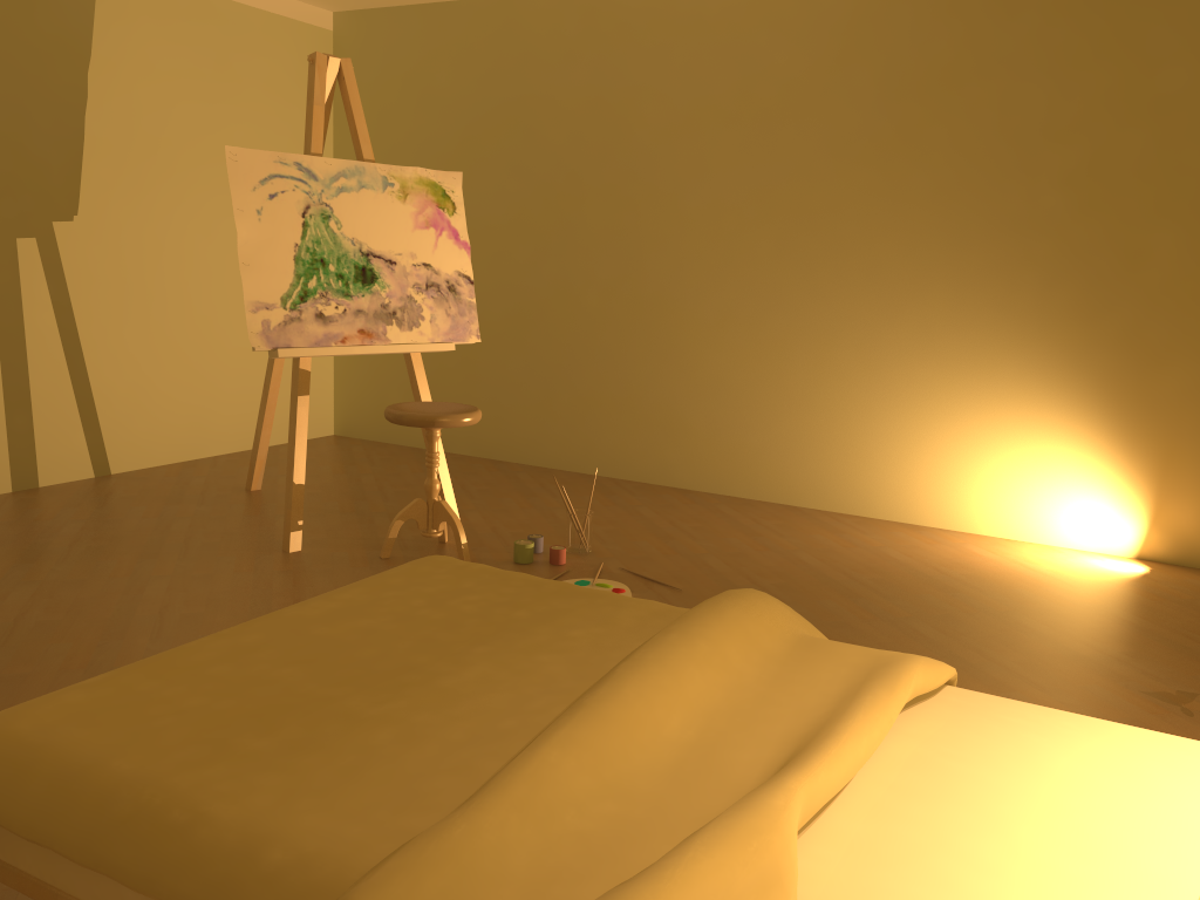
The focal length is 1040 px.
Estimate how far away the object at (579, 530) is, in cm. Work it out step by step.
Edge pixels: (588, 507), (588, 552)
Physical size ≈ 17.2 cm
Apparent size = 552 - 507 = 45 px
Distance from the camera = focal length × physical size / apparent size = 1040 × 17.2 / 45 = 397.5 cm
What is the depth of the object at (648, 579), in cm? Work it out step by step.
Edge pixels: (621, 568), (681, 590)
Physical size ≈ 22.6 cm
Apparent size = √((681 - 621)² + (590 - 568)²) = 64 px
Distance from the camera = focal length × physical size / apparent size = 1040 × 22.6 / 64 = 367.2 cm
